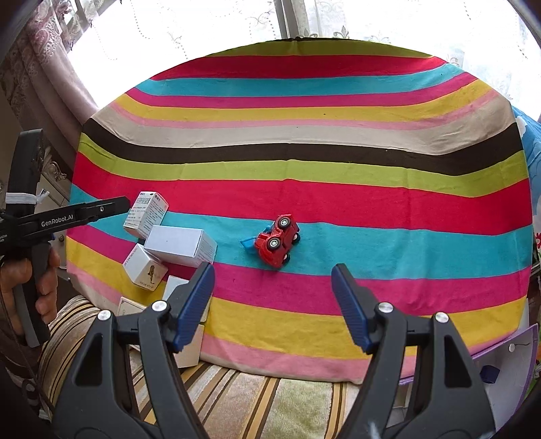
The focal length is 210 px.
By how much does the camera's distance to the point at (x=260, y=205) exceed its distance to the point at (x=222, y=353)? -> 10.1 cm
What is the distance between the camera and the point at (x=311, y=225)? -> 24.6 cm
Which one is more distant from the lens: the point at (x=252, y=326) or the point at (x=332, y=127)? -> the point at (x=332, y=127)
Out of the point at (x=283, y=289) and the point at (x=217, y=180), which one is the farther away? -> the point at (x=217, y=180)
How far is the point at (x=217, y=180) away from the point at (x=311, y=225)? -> 16.6 cm
